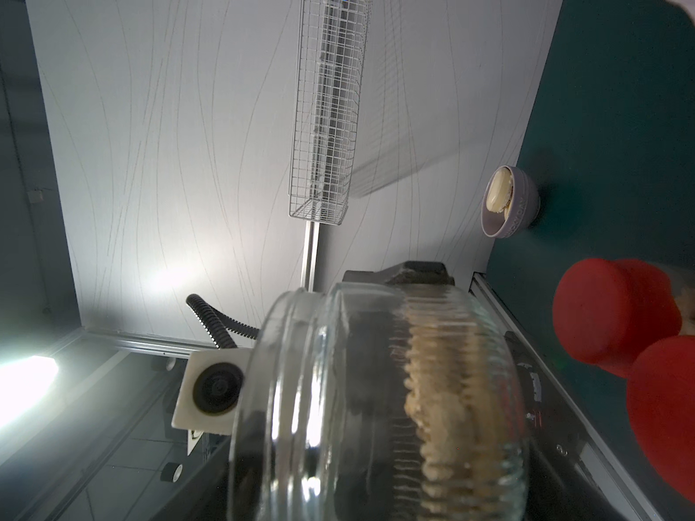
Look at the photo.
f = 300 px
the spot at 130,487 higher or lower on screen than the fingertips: Lower.
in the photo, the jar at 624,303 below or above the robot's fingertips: Above.
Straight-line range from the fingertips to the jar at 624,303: 16 cm.
